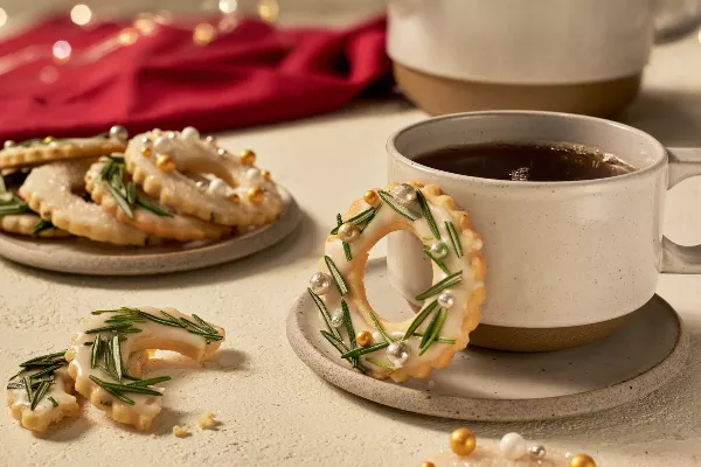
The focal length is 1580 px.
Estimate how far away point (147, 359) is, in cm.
64.9
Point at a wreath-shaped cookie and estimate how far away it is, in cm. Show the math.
Location: (439, 298)
Opposite edges: (383, 377), (421, 186)
Apparent span = √((421 − 383)² + (377 − 186)²) = 195 px
Actual span ≈ 7.4 cm
Distance = focal length × actual span / apparent span = 1580 × 7.4 / 195 = 60.0 cm
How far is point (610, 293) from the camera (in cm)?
60.9
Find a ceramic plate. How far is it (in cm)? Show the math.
Location: (512, 371)
Opposite edges: (295, 350), (680, 368)
Apparent span = √((680 − 295)² + (368 − 350)²) = 385 px
Actual span ≈ 14.8 cm
Distance = focal length × actual span / apparent span = 1580 × 14.8 / 385 = 60.7 cm
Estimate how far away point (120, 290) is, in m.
0.74
